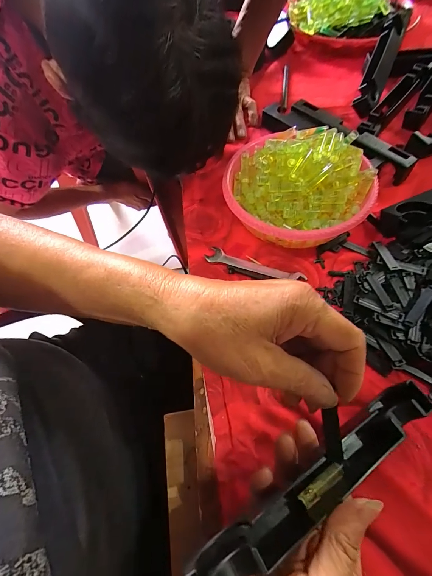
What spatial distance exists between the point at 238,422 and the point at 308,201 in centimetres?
24.6

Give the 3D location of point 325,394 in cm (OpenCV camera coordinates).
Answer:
(6.9, 6.7, 17.8)

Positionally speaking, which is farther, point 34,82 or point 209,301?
point 34,82

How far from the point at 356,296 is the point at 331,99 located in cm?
38.2

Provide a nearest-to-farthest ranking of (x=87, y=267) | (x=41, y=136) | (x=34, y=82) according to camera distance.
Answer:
(x=87, y=267)
(x=34, y=82)
(x=41, y=136)

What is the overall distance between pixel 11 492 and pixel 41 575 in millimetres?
45

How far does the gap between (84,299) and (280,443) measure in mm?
172

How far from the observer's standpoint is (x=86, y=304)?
205 millimetres

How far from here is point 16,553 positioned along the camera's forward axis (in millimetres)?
147

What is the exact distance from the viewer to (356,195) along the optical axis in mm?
326

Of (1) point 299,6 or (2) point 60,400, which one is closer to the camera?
(2) point 60,400

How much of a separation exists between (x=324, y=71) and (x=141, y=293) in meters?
0.586

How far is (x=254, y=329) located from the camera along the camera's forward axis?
6.25 inches

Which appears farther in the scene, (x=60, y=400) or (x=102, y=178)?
(x=102, y=178)

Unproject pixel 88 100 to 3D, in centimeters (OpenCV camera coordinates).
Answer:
(-13.0, -19.1, 28.7)

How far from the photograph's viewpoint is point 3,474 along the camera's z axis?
0.532 ft

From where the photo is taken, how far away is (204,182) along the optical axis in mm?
402

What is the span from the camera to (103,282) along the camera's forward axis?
0.607ft

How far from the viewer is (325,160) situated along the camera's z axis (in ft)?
1.075

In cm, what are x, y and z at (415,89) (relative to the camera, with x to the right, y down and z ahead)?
(31.9, -31.7, 45.2)

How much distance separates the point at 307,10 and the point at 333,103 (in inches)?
11.35

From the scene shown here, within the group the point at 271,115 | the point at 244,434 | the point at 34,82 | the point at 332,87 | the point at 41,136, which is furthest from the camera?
the point at 332,87

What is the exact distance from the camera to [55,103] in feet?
1.208
